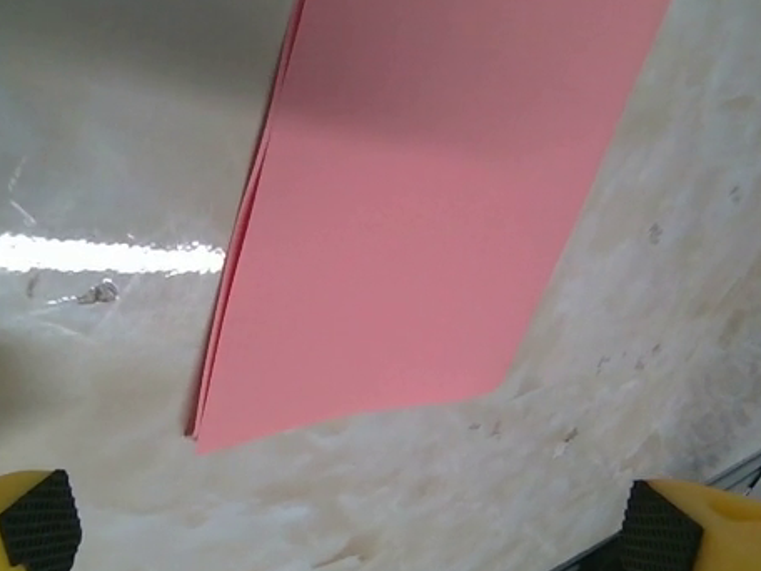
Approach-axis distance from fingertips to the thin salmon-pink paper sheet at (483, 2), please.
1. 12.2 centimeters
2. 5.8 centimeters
2. 5.8 centimeters
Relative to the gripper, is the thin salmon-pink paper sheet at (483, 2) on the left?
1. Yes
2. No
2. No
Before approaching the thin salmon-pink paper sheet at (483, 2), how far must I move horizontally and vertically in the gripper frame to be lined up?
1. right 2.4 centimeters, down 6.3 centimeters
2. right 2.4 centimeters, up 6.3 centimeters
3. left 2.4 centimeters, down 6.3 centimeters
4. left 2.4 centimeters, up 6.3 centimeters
2. right 2.4 centimeters, up 6.3 centimeters
